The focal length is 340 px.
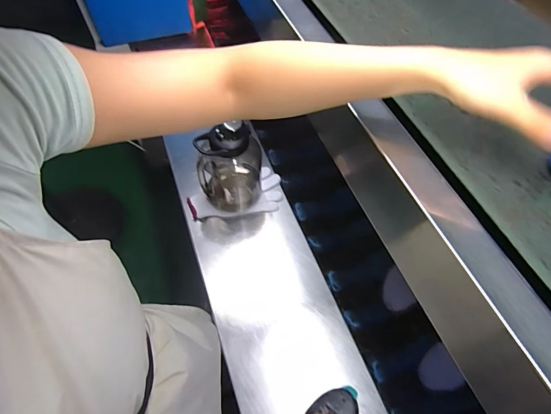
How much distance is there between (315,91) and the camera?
32.6 cm

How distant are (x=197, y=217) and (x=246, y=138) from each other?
0.745ft

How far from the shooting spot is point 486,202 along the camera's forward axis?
325 millimetres

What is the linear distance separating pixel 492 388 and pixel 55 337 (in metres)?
0.665

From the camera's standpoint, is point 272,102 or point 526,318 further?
point 272,102

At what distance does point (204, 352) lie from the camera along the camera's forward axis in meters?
0.483

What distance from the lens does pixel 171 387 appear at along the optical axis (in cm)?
40.7

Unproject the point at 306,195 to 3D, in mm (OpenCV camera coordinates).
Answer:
(78, -30, 856)

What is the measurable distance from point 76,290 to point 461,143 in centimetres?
37.7

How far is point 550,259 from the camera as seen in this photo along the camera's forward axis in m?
0.292

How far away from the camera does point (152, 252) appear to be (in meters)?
1.440

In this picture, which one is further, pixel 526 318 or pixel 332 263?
pixel 332 263

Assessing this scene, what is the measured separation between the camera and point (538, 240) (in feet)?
0.991

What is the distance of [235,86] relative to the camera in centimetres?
31.3

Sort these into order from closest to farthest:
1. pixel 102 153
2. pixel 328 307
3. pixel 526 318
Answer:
1. pixel 526 318
2. pixel 328 307
3. pixel 102 153

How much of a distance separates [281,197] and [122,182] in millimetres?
875

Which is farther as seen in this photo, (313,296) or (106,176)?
(106,176)

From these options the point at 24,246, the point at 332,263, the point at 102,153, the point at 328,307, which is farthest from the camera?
the point at 102,153

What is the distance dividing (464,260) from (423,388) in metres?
0.477

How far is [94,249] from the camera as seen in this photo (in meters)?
0.273

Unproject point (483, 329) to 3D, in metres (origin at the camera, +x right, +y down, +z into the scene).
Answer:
(0.374, 0.219, 0.610)

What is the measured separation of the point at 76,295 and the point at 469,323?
25.45 inches

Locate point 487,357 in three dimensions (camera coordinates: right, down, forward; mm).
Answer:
(372, 262, 595)
